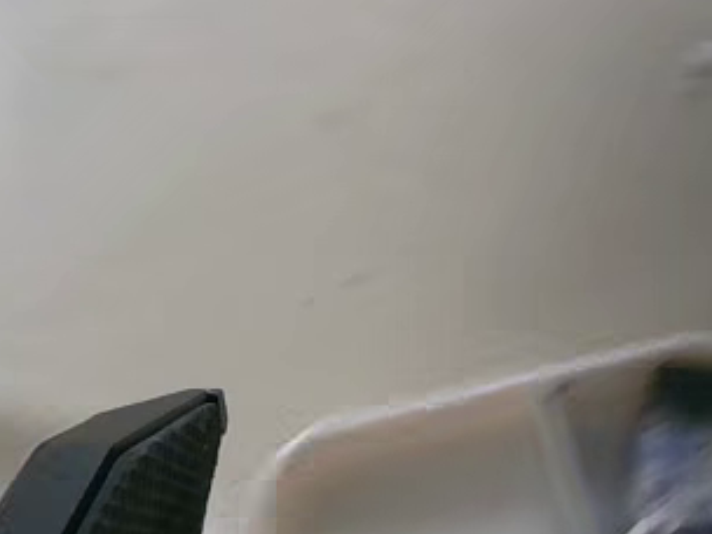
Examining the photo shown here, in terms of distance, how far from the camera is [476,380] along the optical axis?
0.17m

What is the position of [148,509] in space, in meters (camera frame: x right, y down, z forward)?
(-0.018, 0.021, 0.080)

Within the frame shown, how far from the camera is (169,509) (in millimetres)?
86

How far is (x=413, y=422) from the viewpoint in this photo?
16.9 centimetres

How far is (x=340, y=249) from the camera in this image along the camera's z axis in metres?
0.19

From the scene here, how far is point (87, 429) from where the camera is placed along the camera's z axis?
0.08 metres

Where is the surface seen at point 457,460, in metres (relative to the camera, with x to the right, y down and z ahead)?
(0.018, 0.035, 0.163)

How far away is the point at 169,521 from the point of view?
8.6cm

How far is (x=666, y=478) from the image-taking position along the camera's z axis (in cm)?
15.1

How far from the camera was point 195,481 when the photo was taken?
0.09m

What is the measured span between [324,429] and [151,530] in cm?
9.2

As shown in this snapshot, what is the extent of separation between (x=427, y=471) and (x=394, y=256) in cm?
4.7

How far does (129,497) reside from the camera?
76mm

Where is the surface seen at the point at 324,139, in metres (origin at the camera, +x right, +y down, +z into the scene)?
(-0.006, -0.027, 0.208)
